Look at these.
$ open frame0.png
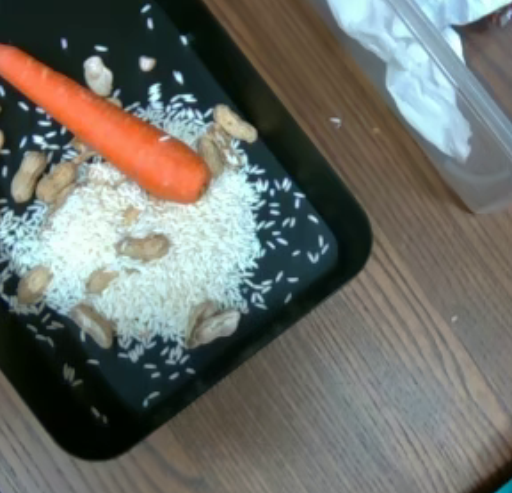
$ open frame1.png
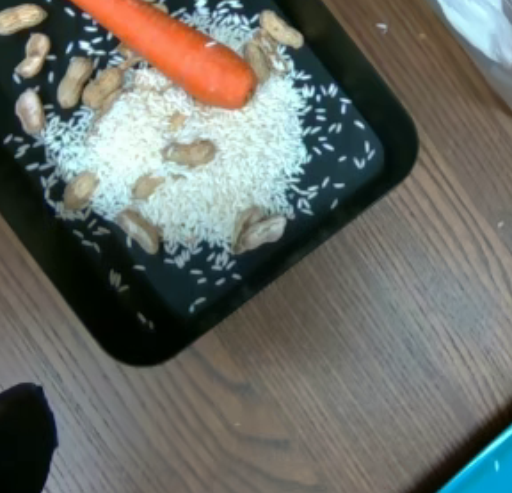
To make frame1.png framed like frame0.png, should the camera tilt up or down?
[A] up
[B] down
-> A
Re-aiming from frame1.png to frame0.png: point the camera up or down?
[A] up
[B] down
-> A
